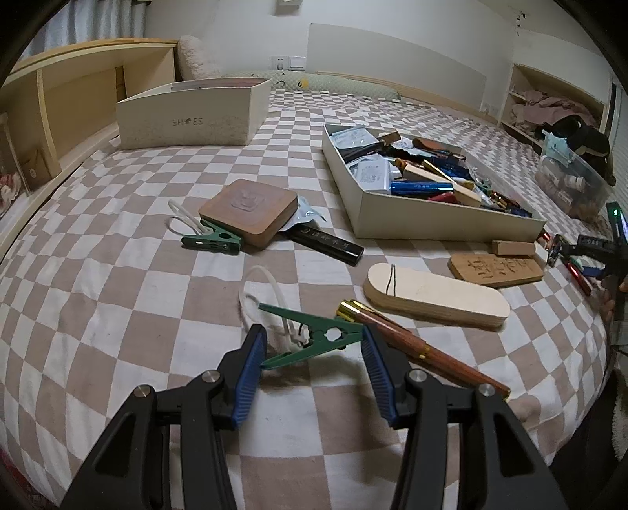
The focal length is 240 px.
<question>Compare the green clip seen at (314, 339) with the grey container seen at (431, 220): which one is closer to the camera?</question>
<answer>The green clip</answer>
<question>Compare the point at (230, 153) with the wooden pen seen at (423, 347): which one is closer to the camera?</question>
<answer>The wooden pen seen at (423, 347)</answer>
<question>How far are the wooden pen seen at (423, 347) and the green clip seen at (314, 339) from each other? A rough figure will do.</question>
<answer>7 centimetres</answer>
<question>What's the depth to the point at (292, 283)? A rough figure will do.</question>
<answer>17 centimetres</answer>
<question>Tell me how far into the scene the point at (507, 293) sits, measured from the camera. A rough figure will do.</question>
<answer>18 centimetres</answer>
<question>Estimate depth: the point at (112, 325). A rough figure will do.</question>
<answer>12 centimetres</answer>
